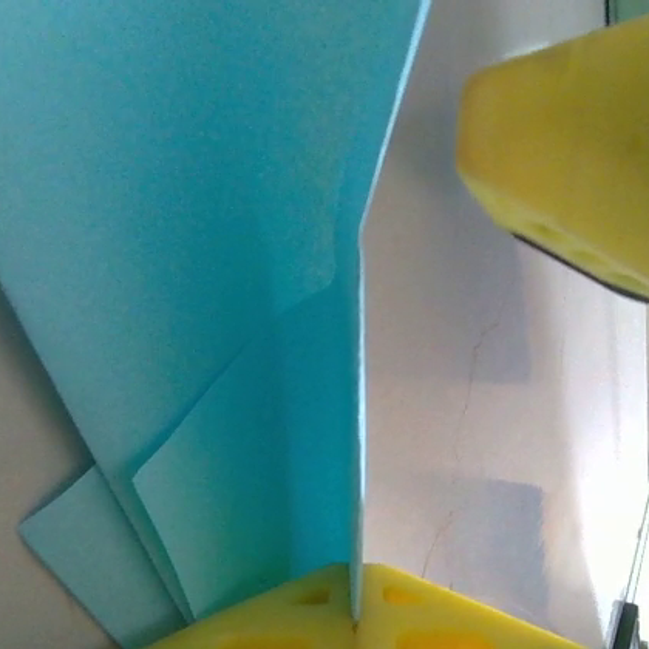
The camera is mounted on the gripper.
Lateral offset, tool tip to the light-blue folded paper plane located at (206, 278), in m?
0.019 to the left
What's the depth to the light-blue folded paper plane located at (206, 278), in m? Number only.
0.077
